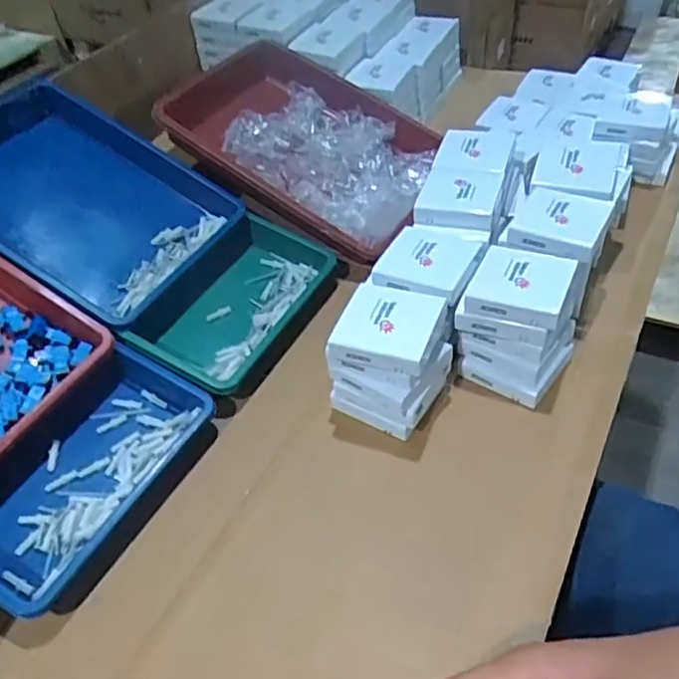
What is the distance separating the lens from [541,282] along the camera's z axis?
584 mm

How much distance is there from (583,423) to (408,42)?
2.127ft

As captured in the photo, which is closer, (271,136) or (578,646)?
(578,646)

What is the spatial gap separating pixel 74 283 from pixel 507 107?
646mm

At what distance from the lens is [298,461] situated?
1.958 ft

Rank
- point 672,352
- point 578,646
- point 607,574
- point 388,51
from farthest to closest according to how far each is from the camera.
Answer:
1. point 672,352
2. point 388,51
3. point 607,574
4. point 578,646

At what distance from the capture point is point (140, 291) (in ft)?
2.28

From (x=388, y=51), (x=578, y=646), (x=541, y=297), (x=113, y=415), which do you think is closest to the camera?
(x=578, y=646)

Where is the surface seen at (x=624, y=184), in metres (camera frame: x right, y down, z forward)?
(0.336, -0.183, 0.748)

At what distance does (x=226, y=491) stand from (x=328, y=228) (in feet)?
1.07

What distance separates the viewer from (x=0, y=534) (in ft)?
1.79

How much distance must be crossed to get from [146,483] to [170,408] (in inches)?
3.45

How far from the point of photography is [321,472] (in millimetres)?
593

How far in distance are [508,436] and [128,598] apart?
368 millimetres

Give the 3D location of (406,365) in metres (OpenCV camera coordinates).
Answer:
(0.058, 0.023, 0.545)

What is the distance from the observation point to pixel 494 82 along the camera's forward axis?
3.572 ft

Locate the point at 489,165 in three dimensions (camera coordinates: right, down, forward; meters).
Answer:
(0.174, -0.202, 0.739)

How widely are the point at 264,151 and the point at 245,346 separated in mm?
293

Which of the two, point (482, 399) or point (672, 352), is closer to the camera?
point (482, 399)

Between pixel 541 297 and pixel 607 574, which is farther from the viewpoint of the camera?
pixel 541 297

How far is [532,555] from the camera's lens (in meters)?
0.55

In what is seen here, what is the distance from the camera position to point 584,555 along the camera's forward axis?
1.776 ft

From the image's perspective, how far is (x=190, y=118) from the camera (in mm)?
844
